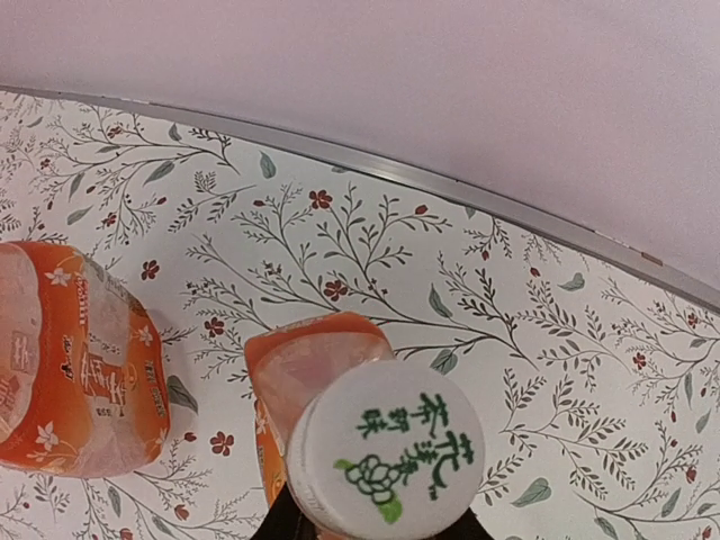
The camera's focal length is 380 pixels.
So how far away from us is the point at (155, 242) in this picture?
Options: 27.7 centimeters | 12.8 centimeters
27.7 centimeters
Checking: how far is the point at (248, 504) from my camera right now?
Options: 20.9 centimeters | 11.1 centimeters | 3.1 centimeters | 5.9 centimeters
20.9 centimeters
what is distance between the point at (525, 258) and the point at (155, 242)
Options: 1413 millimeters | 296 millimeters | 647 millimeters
296 millimeters
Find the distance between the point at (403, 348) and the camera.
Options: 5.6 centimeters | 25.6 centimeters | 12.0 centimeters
25.6 centimeters
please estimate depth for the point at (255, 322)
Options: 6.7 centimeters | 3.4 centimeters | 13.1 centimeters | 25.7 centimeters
25.7 centimeters
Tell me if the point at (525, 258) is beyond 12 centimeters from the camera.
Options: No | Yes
Yes
